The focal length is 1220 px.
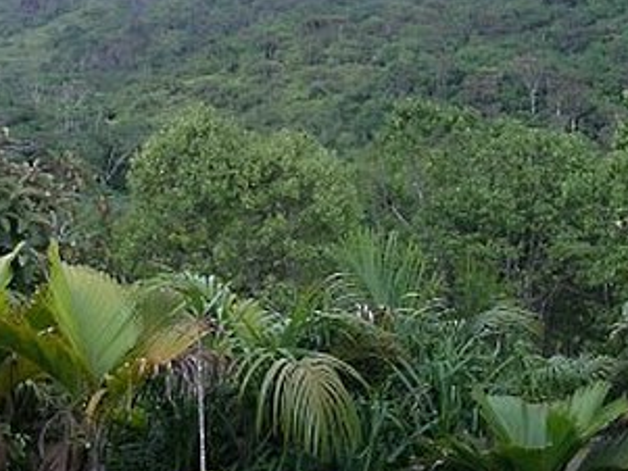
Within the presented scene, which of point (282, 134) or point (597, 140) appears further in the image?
point (597, 140)

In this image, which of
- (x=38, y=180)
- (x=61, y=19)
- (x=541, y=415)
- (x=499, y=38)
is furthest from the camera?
(x=61, y=19)

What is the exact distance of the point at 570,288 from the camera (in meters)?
17.6

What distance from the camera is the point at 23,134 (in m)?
36.7

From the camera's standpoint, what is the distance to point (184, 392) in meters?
5.39

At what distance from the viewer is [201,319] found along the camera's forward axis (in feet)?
17.5

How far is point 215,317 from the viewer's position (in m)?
5.52

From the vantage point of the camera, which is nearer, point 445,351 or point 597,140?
point 445,351

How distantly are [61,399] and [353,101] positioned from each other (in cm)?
3362

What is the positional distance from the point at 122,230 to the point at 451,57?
29232mm

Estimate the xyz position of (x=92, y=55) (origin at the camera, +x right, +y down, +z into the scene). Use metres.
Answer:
(-9.83, -8.04, 54.31)

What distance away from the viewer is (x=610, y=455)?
507 centimetres

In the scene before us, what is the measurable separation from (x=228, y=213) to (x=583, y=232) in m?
4.90

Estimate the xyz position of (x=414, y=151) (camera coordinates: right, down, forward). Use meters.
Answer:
(1.58, -1.33, 19.15)

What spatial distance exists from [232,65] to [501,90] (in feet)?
52.7

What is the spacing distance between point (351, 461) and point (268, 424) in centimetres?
39

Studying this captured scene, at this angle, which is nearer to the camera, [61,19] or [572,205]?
[572,205]

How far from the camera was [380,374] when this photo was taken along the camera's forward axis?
564 cm

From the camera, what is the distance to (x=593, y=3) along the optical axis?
43.9m

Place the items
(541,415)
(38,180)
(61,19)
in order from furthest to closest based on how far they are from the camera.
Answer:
(61,19) → (38,180) → (541,415)

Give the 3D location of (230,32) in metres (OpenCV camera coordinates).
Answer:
(-3.84, -9.37, 55.99)

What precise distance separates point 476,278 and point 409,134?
1280 cm

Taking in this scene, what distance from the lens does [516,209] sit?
17180 millimetres
